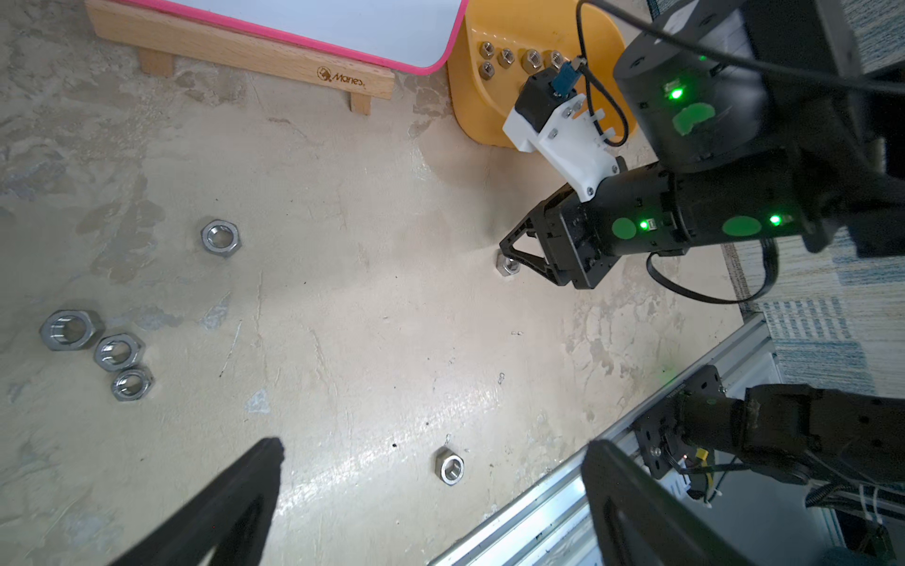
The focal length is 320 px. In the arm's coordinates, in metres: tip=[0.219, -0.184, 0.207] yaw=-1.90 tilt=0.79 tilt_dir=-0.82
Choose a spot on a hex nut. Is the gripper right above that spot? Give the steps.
Hex nut: pixel (221, 240)
Spot straight below the gripper: (340, 385)
Offset right in the picture ~ -0.095 m
Offset up in the picture ~ 0.105 m
Picture right, in the arm's axes = (cos(yaw), sin(yaw)) = (cos(-1.90), sin(-1.90)) = (-0.323, -0.946)
Picture up, in the arm's axes = (-sin(yaw), cos(yaw)) = (0.946, -0.323)
Move = offset right * picture right + offset up * picture up = -0.095 * (-0.323, -0.946) + 0.105 * (0.946, -0.323) = (0.130, 0.056) m
Goal = tip + move = (0.219, -0.184) + (0.130, 0.056) = (0.349, -0.128) m
Length of the move = sqrt(0.130**2 + 0.056**2) = 0.142 m
Lined up (within 0.02 m)? 0.142 >= 0.02, so no
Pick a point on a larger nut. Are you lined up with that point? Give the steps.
Larger nut: pixel (507, 272)
Spot straight below the gripper: (340, 385)
Offset right in the picture ~ 0.168 m
Offset up in the picture ~ 0.103 m
Picture right, in the arm's axes = (cos(yaw), sin(yaw)) = (cos(-1.90), sin(-1.90)) = (-0.323, -0.946)
Picture up, in the arm's axes = (-sin(yaw), cos(yaw)) = (0.946, -0.323)
Move = offset right * picture right + offset up * picture up = 0.168 * (-0.323, -0.946) + 0.103 * (0.946, -0.323) = (0.043, -0.192) m
Goal = tip + move = (0.219, -0.184) + (0.043, -0.192) = (0.262, -0.376) m
Length of the move = sqrt(0.043**2 + (-0.192)**2) = 0.197 m
Lined up (within 0.02 m)? 0.197 >= 0.02, so no
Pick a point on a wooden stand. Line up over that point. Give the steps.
Wooden stand: pixel (165, 36)
Spot straight below the gripper: (340, 385)
Offset right in the picture ~ -0.129 m
Offset up in the picture ~ 0.212 m
Picture right, in the arm's axes = (cos(yaw), sin(yaw)) = (cos(-1.90), sin(-1.90)) = (-0.323, -0.946)
Picture up, in the arm's axes = (-sin(yaw), cos(yaw)) = (0.946, -0.323)
Move = offset right * picture right + offset up * picture up = -0.129 * (-0.323, -0.946) + 0.212 * (0.946, -0.323) = (0.242, 0.054) m
Goal = tip + move = (0.219, -0.184) + (0.242, 0.054) = (0.461, -0.130) m
Length of the move = sqrt(0.242**2 + 0.054**2) = 0.248 m
Lined up before the move (within 0.02 m)? 0.248 >= 0.02, so no
